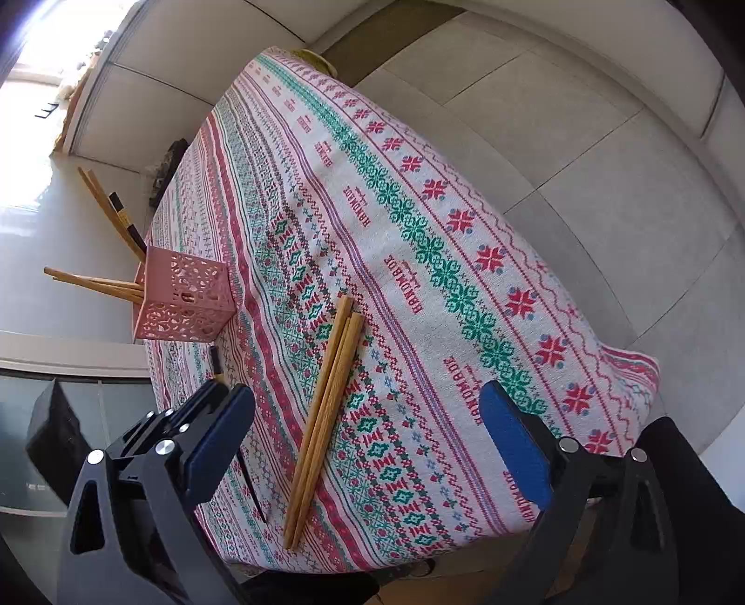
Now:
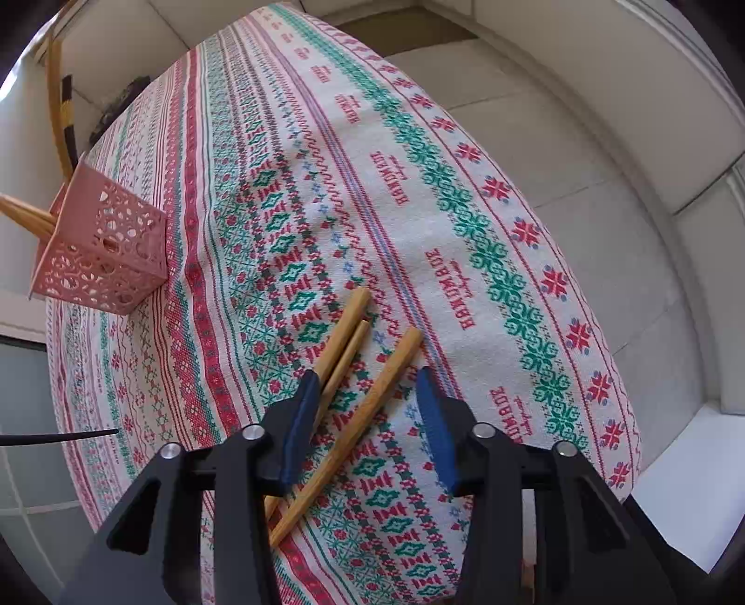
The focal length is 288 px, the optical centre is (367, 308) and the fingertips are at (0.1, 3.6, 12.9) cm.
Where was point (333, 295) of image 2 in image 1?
[331, 303]
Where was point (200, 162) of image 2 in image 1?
[240, 219]
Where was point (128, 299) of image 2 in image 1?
[210, 331]
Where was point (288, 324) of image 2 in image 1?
[308, 329]
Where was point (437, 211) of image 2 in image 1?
[390, 224]
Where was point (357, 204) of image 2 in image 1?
[338, 233]
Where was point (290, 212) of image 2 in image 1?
[301, 249]
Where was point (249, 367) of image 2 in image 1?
[291, 362]
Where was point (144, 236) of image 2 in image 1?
[211, 284]
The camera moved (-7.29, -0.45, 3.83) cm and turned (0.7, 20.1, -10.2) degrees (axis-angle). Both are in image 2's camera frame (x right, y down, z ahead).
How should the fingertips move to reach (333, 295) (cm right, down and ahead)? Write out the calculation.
Match in image 1: (331, 303)
Lens distortion: small
Without the rotation = (331, 303) rotated by (-0.7, -20.1, 10.2) degrees = (221, 289)
Disparity in x = 221 - 333 = -112 px
Pixels from centre = 221 - 367 = -146 px
Depth = (focal length * move right - pixels from centre * move ahead) / disparity = (288 * (-7.29) - (-146) * 3.83) / (-112) = (-2099.52 - (-559.18)) / (-112) = -1540.34 / (-112) = 13.8 cm
Right of the camera = (x - centre x) * depth / focal length = (333 - 367) * 13.8 / 288 = -1.6 cm
Down from the camera = (y - centre y) * depth / focal length = (295 - 308) * 13.8 / 288 = -0.6 cm
From the fingertips = (right, down, depth) - fingertips = (-1.6, -0.6, 13.8) - (0.1, 3.6, 12.9) = (-1.7, -4.2, 0.9) cm
Between the fingers? no
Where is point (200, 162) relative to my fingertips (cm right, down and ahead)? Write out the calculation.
Match in image 1: (240, 219)
Lens distortion: too large to triangulate
Estimated depth ~ 19.0 cm
Right of the camera ~ -14.1 cm
Down from the camera ~ -12.4 cm
From the fingertips = (right, down, depth) - fingertips = (-14.1, -12.4, 19.0) - (0.1, 3.6, 12.9) = (-14.2, -16.0, 6.1) cm
Between the fingers? no
